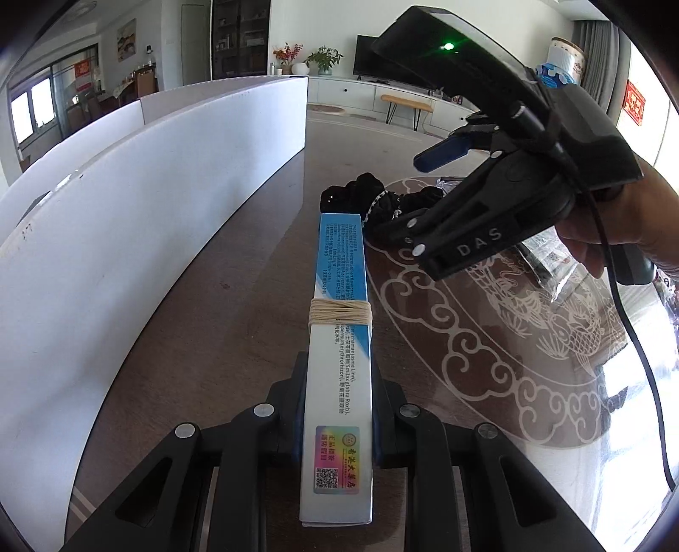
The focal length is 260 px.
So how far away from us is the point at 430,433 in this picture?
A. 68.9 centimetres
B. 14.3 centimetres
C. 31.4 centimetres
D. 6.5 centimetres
D.
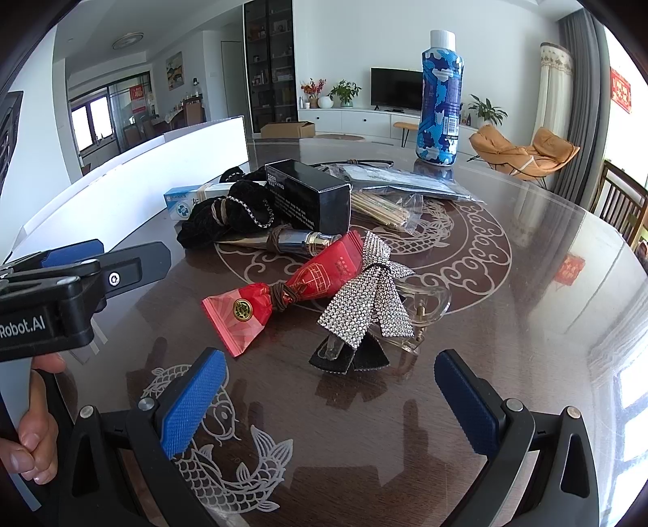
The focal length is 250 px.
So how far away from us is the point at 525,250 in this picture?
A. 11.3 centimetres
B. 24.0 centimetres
B.
